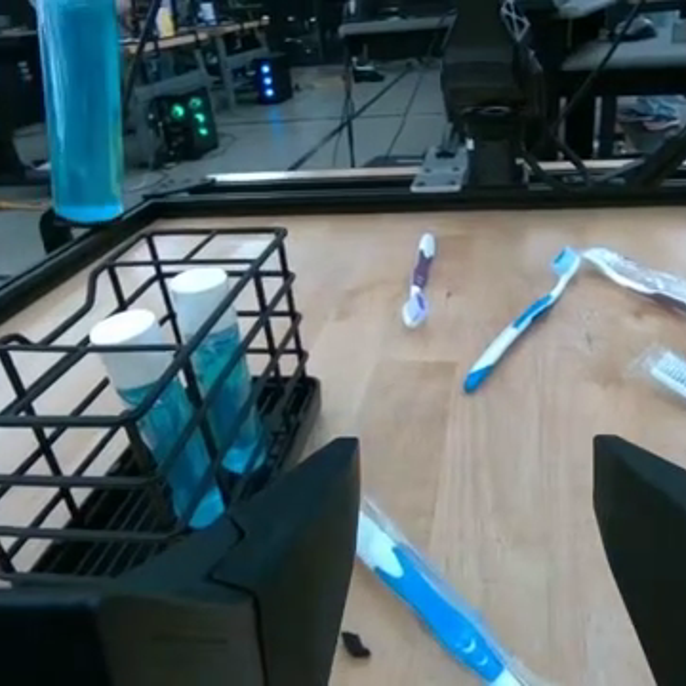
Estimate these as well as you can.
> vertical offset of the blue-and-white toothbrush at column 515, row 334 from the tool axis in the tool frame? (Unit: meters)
0.067 m down
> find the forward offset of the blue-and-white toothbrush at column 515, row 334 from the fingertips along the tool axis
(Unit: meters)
0.268 m
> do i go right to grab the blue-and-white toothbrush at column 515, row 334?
Yes
